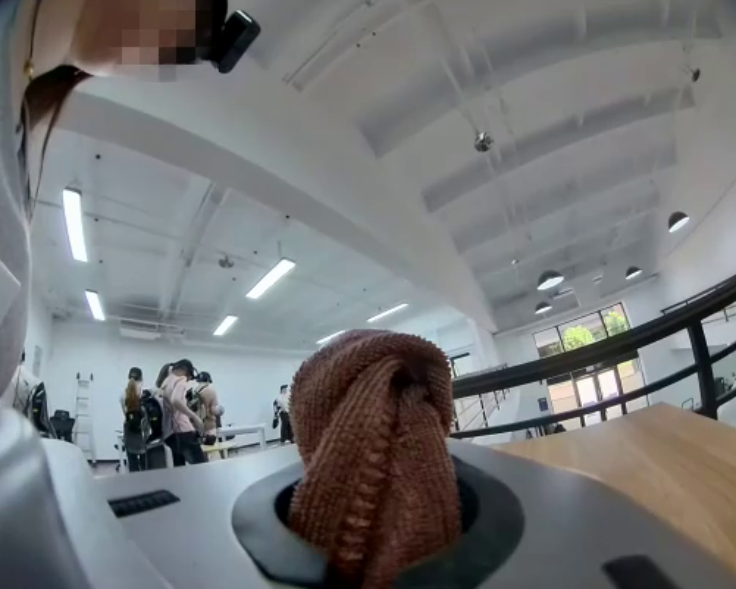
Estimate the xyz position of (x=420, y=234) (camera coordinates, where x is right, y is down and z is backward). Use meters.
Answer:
(0.729, -0.850, -3.034)

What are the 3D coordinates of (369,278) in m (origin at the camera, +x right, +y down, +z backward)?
(0.035, -0.399, -5.462)

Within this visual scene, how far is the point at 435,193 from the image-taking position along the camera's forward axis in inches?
139.38

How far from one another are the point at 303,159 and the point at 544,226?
17.204 ft

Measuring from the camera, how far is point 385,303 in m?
6.960

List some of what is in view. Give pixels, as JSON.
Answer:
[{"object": "bunched brown cloth", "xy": [375, 450]}]

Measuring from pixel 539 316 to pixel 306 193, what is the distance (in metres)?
7.557

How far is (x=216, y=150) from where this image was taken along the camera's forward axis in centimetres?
92.4

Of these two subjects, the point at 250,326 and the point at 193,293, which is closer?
the point at 193,293

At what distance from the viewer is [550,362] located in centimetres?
67.1

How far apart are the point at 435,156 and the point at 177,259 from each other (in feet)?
15.112

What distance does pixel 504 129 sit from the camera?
2.392m

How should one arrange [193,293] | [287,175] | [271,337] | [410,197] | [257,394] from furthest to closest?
[271,337]
[257,394]
[193,293]
[410,197]
[287,175]

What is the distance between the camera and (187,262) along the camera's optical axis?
139.23 inches

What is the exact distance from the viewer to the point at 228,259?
2921 millimetres

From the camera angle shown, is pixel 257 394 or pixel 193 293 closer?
pixel 193 293

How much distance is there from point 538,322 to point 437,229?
16.444ft

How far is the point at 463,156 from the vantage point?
9.451ft
